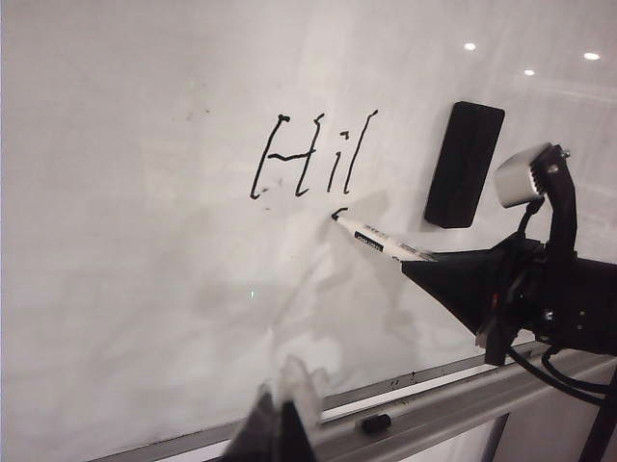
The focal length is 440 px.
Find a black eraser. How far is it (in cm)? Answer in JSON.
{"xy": [474, 124], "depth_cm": 41.9}
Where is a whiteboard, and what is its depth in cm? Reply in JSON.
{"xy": [164, 289], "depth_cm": 32.1}
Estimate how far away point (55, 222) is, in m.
0.264
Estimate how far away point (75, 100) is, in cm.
24.8
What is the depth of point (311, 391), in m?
0.457
